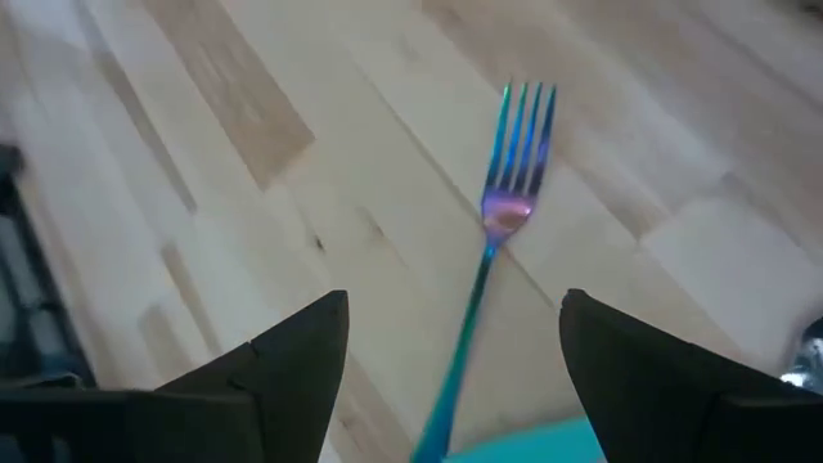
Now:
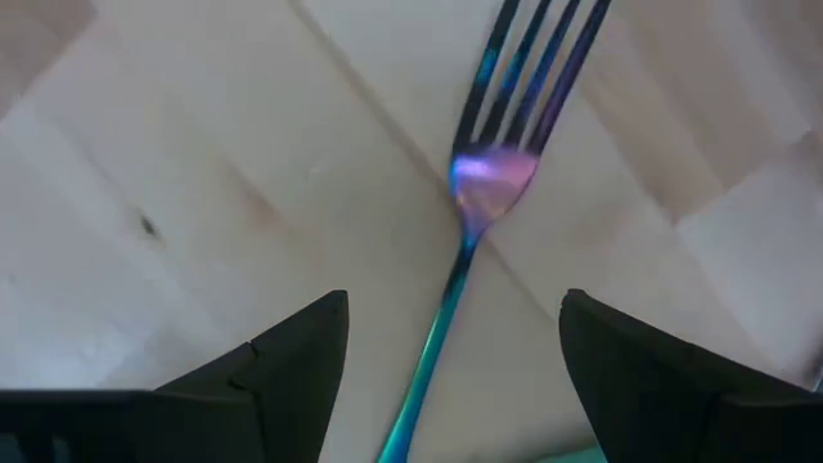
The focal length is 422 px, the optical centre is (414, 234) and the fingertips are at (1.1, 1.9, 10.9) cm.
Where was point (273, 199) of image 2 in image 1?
[382, 228]
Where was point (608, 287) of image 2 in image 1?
[597, 283]
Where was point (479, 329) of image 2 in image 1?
[498, 314]
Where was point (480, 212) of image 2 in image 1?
[499, 231]
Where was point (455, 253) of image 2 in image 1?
[483, 258]
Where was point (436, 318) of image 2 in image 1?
[467, 305]
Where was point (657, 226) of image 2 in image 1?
[626, 241]
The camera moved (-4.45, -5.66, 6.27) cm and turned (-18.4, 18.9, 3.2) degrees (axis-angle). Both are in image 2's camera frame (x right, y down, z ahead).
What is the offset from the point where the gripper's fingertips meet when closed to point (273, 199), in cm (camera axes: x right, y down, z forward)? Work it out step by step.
Same point in image 1: (382, 228)
Lens distortion: small
Without the rotation = (382, 228) rotated by (18.4, -18.9, -3.2) degrees = (220, 85)
Parallax in y = 85 - 199 = -114 px
Pixels from centre = 85 - 234 = -149 px
Depth = (focal length * move down - pixels from centre * move ahead) / parallax = (422 * (-5.66) - (-149) * 6.27) / (-114) = (-2388.52 - (-934.23)) / (-114) = -1454.29 / (-114) = 12.8 cm
Right of the camera = (x - centre x) * depth / focal length = (273 - 414) * 12.8 / 422 = -4.3 cm
Down from the camera = (y - centre y) * depth / focal length = (199 - 234) * 12.8 / 422 = -1.1 cm
Offset = (right, down, depth) - fingertips = (-4.3, -1.1, 12.8) - (1.1, 1.9, 10.9) = (-5.4, -3.0, 1.9) cm
Is that point where the fingertips would close? no
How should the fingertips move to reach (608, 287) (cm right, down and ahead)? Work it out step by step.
Same point in image 1: (597, 283)
Lens distortion: small
Without the rotation = (597, 283) rotated by (18.4, -18.9, -3.2) degrees = (447, 140)
Parallax in x = 447 - 608 = -161 px
Pixels from centre = 447 - 414 = 33 px
Depth = (focal length * move right - pixels from centre * move ahead) / parallax = (422 * (-4.45) - 33 * 6.27) / (-161) = (-1877.9 - 206.91) / (-161) = -2084.81 / (-161) = 12.9 cm
Right of the camera = (x - centre x) * depth / focal length = (608 - 414) * 12.9 / 422 = 5.9 cm
Down from the camera = (y - centre y) * depth / focal length = (287 - 234) * 12.9 / 422 = 1.6 cm
Offset = (right, down, depth) - fingertips = (5.9, 1.6, 12.9) - (1.1, 1.9, 10.9) = (4.8, -0.3, 2.0) cm
Is that point where the fingertips would close? no
